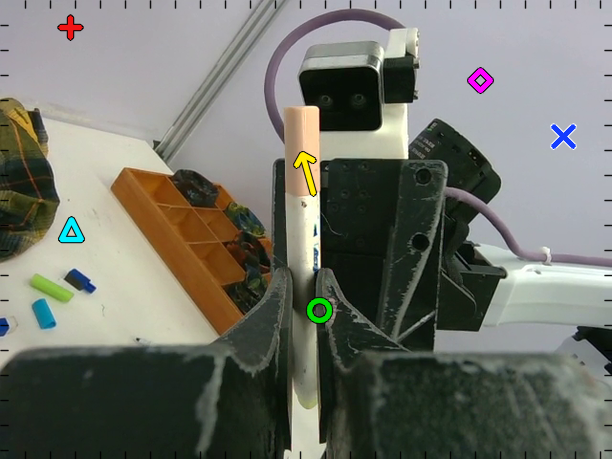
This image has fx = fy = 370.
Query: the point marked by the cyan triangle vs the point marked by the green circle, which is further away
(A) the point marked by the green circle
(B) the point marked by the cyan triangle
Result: (B)
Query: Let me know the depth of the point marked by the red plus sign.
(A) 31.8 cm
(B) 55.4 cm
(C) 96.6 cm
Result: (B)
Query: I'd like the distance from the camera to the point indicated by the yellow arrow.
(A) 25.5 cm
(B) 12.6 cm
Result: (B)
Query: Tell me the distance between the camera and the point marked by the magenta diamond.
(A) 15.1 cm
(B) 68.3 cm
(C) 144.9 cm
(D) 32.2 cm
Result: (B)
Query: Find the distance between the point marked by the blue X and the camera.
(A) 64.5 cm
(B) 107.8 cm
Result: (A)
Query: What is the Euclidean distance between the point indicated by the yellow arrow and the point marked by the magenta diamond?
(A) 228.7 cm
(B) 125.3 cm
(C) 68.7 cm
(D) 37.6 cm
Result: (C)
